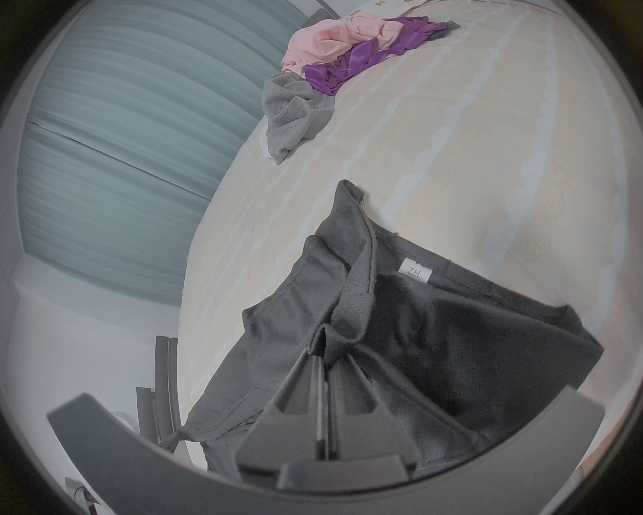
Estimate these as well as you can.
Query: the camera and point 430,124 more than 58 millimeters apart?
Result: yep
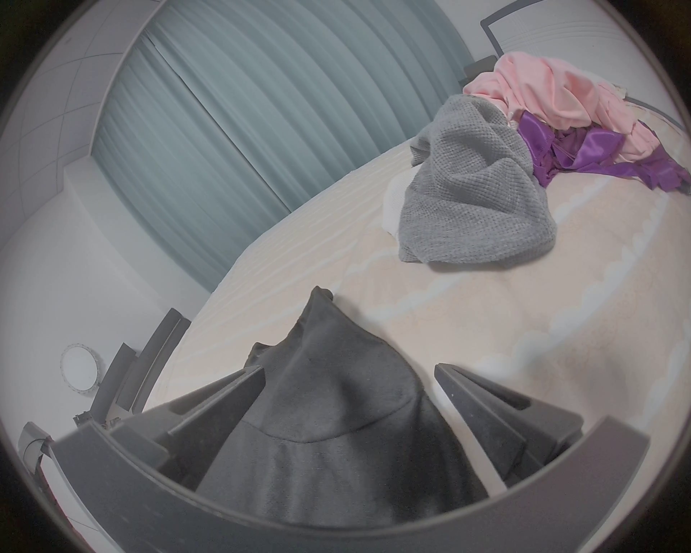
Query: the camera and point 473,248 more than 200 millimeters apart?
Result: nope
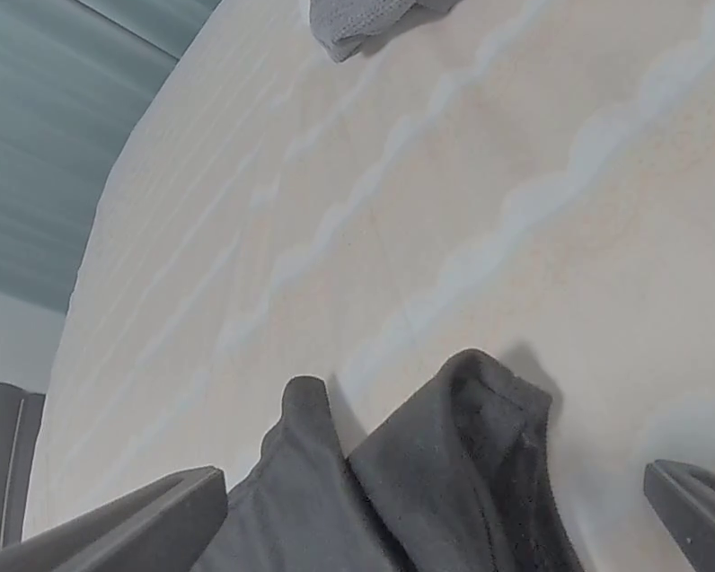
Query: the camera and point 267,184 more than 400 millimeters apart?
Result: nope
